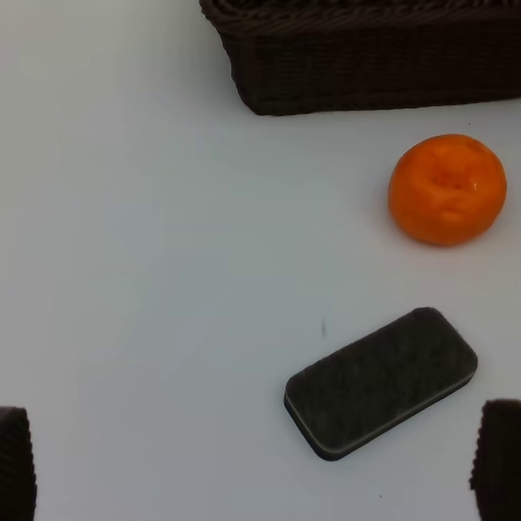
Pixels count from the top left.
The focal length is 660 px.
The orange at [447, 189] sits 0.420 metres from the camera.
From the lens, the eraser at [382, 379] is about 0.379 metres away.
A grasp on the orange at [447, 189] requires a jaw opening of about 0.074 metres.
